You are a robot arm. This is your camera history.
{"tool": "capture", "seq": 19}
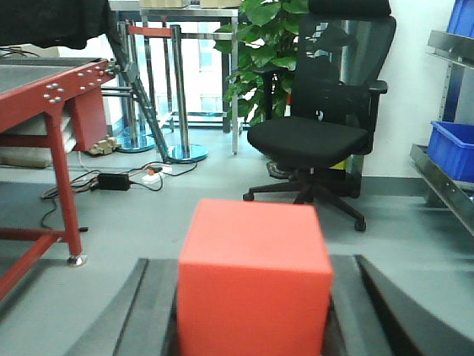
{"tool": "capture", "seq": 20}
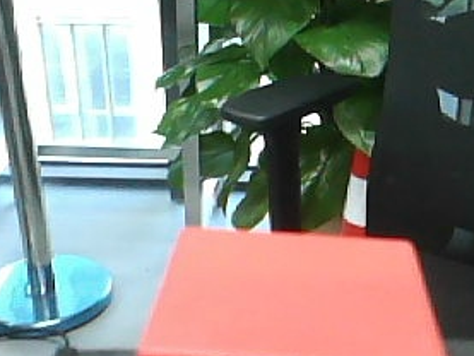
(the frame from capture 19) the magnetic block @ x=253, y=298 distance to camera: 9 cm
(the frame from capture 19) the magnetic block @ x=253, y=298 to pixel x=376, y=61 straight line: 211 cm
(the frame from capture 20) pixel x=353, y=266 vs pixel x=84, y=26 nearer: pixel x=353, y=266
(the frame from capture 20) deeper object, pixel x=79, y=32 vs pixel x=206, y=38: pixel x=79, y=32
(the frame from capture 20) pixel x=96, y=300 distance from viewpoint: 191 cm
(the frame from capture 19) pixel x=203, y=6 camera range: 263 cm
